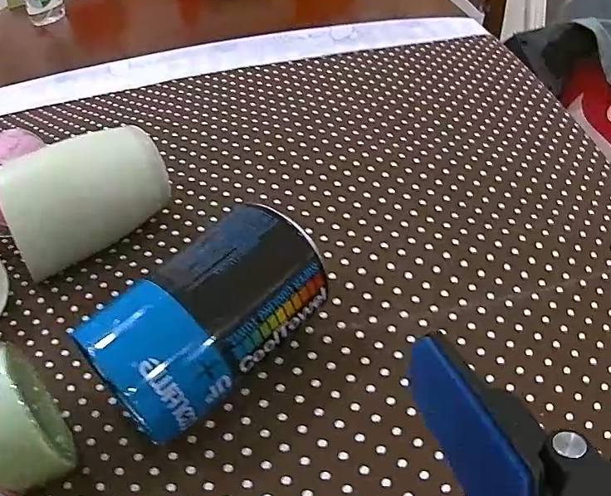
(1) I want to know how far pixel 198,445 is from the camera. Answer in millimetres. Roughly is fine.
Solution: 227
(2) How distant is pixel 228,244 from pixel 539,7 in millimetres? Roughly is fine.
Solution: 1556
(3) Tell me how far into the scene pixel 496,29 sits, measured from the camera. Answer in millimetres. Roughly is fine.
Solution: 871
(4) Camera distance of pixel 228,244 in millimetres? Roughly is fine.
Solution: 229
(5) Tell me how far it is between pixel 33,310 and pixel 23,104. Answer in millimetres. Roughly is fine.
Solution: 334
(6) At what distance from the camera does pixel 539,7 appear in millimetres? Roughly is fine.
Solution: 1357
(7) Please determine how far apart pixel 497,114 and pixel 496,29 are. Answer in millimetres. Roughly is fine.
Solution: 592
(8) Is the camera more than 700 millimeters away from pixel 497,114? Reply YES or NO.
Solution: NO
